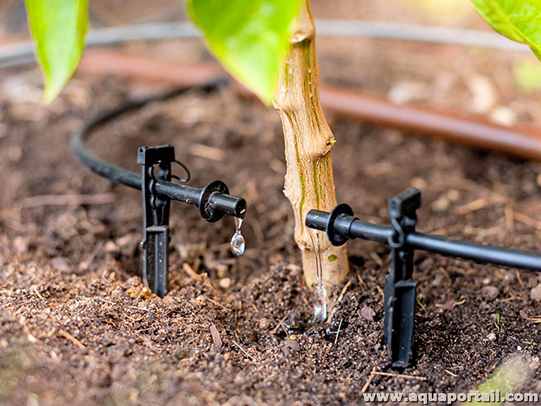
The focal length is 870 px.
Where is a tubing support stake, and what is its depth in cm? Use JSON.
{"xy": [401, 279], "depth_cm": 33.7}
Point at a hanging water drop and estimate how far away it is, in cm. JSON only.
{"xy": [319, 283], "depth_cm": 38.3}
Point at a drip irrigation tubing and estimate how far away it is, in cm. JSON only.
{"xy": [135, 177], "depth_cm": 38.7}
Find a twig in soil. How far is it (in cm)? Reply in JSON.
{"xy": [66, 200], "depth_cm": 51.0}
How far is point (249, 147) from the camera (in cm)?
58.7
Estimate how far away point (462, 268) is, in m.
0.420
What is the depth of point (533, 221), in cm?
47.6
